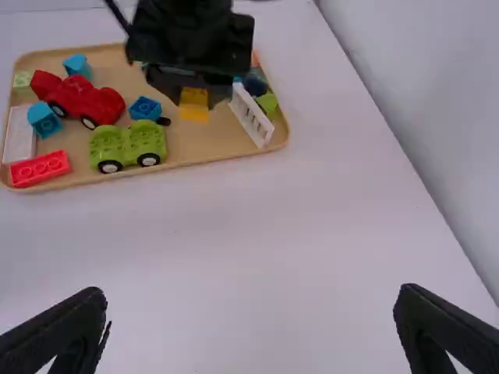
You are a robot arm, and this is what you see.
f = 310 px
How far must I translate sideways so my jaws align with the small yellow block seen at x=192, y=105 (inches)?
2.5 in to the left.
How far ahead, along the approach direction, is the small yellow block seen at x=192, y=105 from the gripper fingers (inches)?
Around 10.2 in.
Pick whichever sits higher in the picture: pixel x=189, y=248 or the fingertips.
Pixel x=189, y=248.
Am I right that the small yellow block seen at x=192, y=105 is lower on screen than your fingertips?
No.
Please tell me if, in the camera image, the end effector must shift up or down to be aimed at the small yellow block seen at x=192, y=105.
Up.
